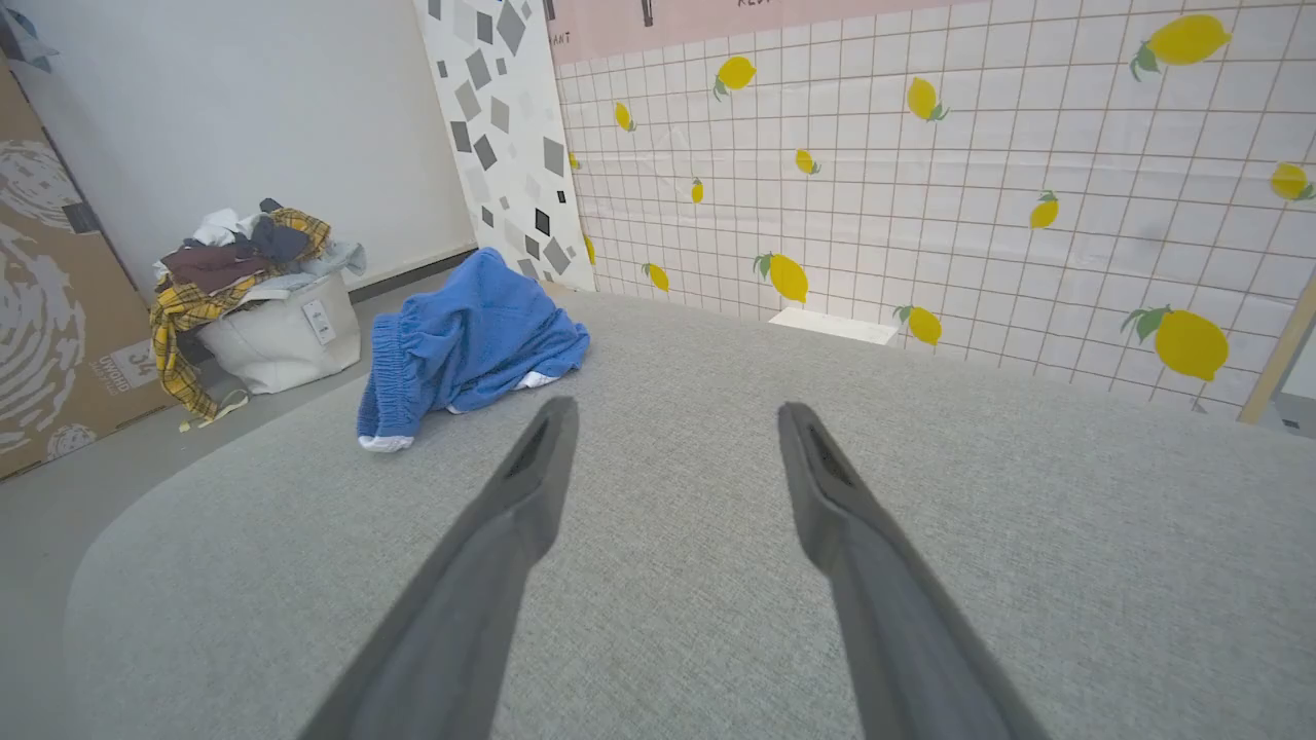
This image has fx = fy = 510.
If you measured the garment seen at (462, 345) with a tape, what would you get along its longest side (centimetres)?
13.7
For my lab report, what is the width of the garment seen at (462, 345) (centimetres)?
8.8
What is the depth value of the garment seen at (462, 345) (centimetres)?
34.5
